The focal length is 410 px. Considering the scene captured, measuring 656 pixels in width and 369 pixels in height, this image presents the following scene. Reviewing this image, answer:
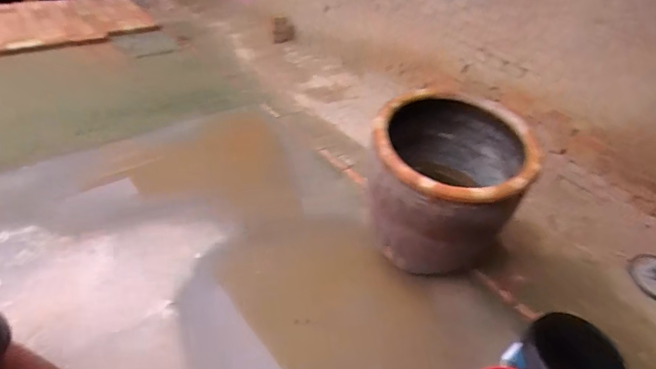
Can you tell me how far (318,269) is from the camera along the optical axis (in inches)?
76.34

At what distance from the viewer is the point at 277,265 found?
190.2cm

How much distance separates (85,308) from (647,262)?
102.68 inches

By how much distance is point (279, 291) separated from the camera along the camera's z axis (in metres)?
1.822

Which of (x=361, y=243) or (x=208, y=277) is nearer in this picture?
(x=208, y=277)

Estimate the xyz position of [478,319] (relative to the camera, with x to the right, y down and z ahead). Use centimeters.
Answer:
(62.6, 56.5, 169.0)

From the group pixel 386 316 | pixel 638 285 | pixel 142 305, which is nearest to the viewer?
pixel 142 305

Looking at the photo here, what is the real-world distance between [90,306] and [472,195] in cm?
151.8

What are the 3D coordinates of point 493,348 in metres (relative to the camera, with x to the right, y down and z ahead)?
(0.655, 0.651, 1.609)

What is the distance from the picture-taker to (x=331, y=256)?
1.984m

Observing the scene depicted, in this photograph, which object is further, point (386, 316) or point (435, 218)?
point (386, 316)

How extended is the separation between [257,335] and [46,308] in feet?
2.697

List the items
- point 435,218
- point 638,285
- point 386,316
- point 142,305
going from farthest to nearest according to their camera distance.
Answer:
point 638,285
point 386,316
point 142,305
point 435,218

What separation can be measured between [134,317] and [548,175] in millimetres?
2344

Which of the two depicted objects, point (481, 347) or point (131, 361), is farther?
point (481, 347)

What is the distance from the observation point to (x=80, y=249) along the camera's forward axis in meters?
1.739

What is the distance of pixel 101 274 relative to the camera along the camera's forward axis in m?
1.675

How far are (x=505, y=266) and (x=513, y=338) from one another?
0.571 meters

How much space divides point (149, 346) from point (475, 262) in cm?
155.7

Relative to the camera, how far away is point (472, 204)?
1.426 meters

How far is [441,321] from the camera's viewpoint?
5.692ft

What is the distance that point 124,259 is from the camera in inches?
68.28

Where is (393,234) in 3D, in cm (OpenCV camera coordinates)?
(27.9, 21.3, 173.9)
